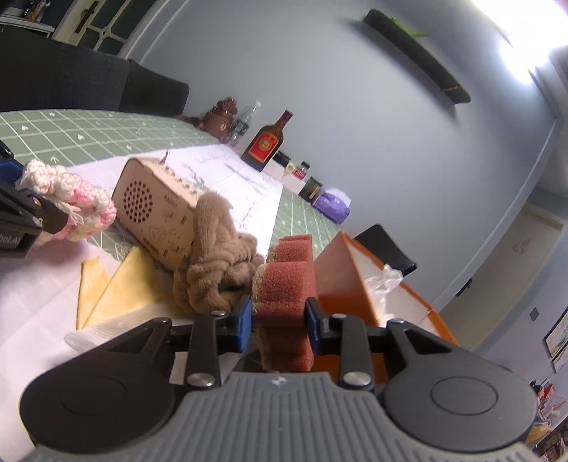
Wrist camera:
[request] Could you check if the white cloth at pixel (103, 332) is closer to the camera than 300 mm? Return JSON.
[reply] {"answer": true}
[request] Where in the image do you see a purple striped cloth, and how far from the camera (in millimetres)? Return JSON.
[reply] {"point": null, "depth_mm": null}
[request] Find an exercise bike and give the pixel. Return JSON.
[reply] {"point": null}
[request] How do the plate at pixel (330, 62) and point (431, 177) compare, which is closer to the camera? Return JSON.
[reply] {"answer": null}
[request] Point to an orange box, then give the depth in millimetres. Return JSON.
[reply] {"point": [341, 277], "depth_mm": 245}
